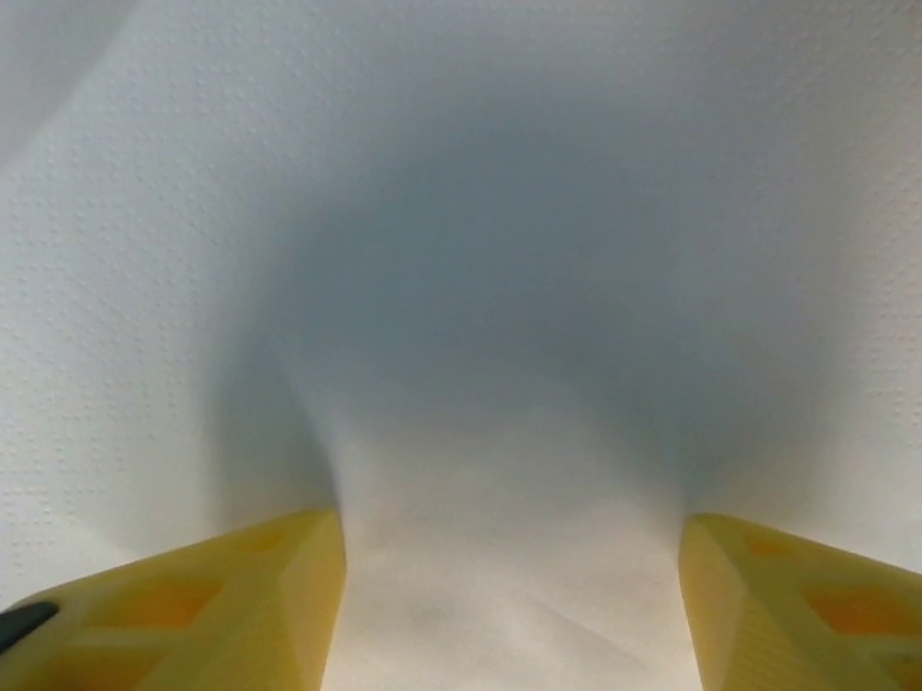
The gap between the jaw tips and the white paper sheet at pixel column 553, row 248 is about 5 cm.
